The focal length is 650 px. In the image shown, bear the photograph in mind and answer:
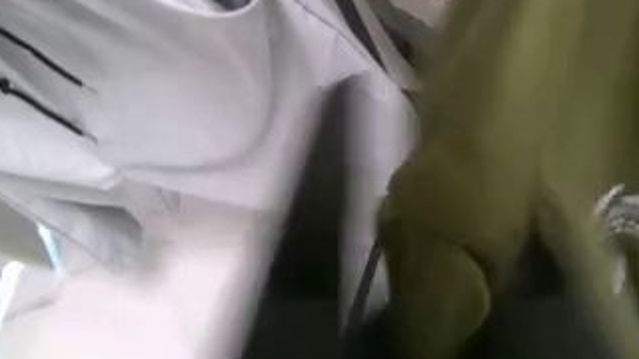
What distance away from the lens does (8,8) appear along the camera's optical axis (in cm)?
42.6

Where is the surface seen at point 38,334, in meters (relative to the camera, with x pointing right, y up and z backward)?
(-0.572, -0.314, -1.376)

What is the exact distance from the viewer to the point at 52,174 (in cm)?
60.8

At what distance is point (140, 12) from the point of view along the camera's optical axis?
0.458m

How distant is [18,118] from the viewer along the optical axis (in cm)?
53.0

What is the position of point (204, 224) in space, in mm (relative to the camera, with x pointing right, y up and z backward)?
(-226, -87, -1320)

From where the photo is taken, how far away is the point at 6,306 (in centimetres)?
141.9

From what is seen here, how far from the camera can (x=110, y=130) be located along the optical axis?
0.583 meters

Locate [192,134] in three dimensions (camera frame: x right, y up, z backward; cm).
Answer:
(-12.0, 4.4, -62.4)

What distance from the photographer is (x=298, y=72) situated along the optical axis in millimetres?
554

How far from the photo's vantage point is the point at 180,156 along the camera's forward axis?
25.52 inches

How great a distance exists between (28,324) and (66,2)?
1123mm

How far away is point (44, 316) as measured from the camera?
138.3 cm
